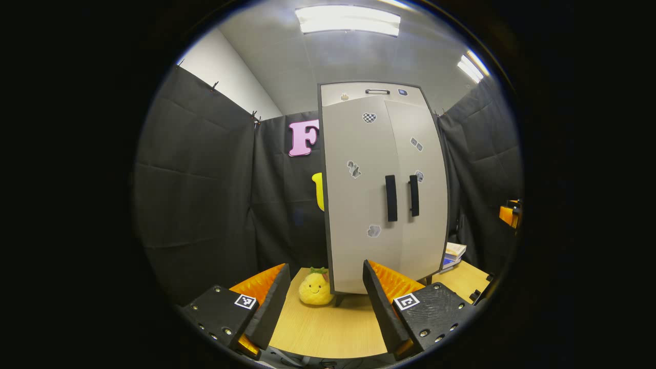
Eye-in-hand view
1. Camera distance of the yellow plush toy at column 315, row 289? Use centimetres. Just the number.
64.1
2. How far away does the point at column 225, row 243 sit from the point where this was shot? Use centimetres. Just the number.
93.8
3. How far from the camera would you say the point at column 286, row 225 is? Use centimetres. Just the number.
119.8
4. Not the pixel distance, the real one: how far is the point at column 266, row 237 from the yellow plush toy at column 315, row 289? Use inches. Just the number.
28.3
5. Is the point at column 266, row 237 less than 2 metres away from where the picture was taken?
yes
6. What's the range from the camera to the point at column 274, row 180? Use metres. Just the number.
1.285
